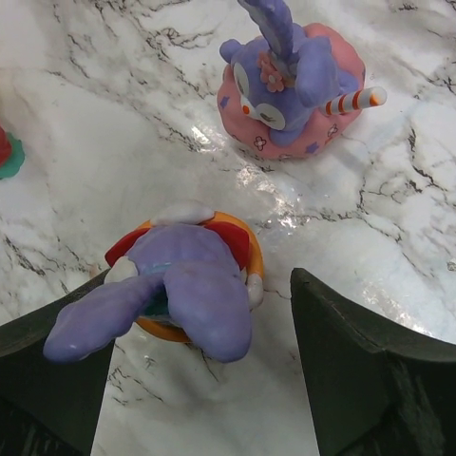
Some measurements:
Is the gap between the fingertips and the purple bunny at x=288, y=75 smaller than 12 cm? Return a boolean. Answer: True
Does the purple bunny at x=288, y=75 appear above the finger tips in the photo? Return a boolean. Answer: True
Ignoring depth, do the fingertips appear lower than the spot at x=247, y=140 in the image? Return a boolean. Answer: True
